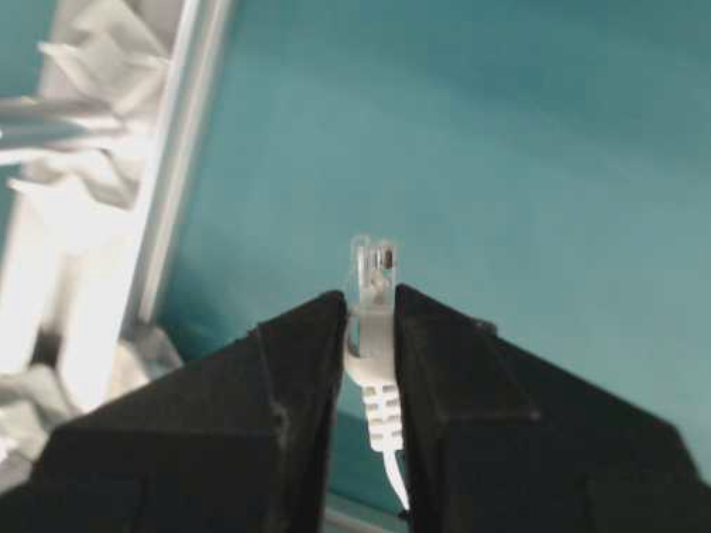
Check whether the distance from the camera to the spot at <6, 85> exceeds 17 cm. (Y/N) Y
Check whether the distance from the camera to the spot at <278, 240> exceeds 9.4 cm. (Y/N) Y
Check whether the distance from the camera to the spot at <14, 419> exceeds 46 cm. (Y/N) N
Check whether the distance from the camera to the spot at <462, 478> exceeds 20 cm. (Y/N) N
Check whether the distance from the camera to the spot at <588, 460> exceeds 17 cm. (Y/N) N
